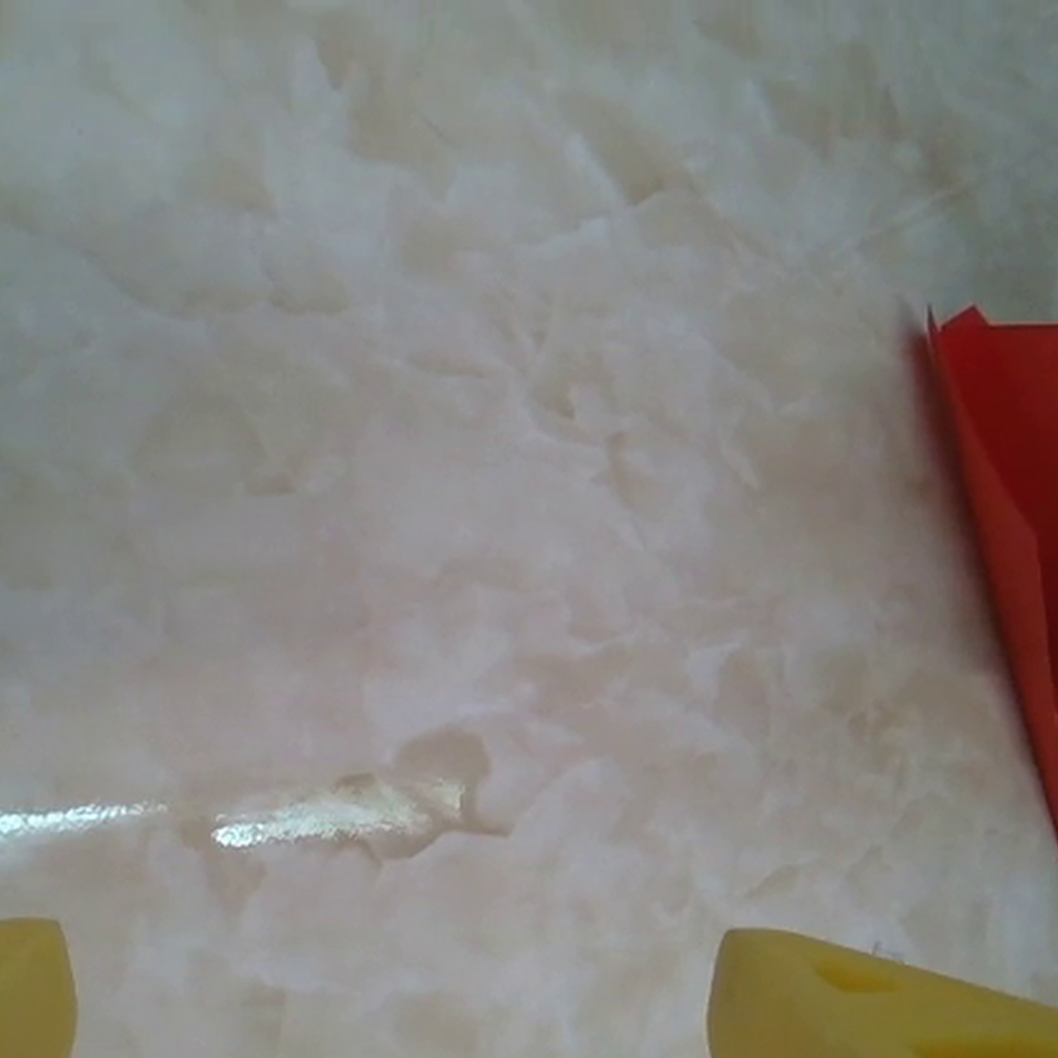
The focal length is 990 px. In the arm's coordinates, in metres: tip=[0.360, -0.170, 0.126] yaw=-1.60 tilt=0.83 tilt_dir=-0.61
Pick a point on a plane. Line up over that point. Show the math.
Plane: pixel (1049, 516)
Going straight down, the gripper lands at: (87, 892)
Gap right in the image: about 0.303 m
Gap up in the image: about 0.117 m
Image right, in the arm's axes = (cos(yaw), sin(yaw)) = (cos(-1.60), sin(-1.60)) = (-0.029, -1.000)
Image up, in the arm's axes = (-sin(yaw), cos(yaw)) = (1.000, -0.029)
Move = gap right * image right + gap up * image up = 0.303 * (-0.029, -1.000) + 0.117 * (1.000, -0.029) = (0.108, -0.306) m
New position = tip + move = (0.360, -0.170) + (0.108, -0.306) = (0.468, -0.476) m
Distance to move = sqrt(0.108^2 + (-0.306)^2) = 0.324 m
Lined up before the move (within 0.02 m)? 0.324 >= 0.02, so no
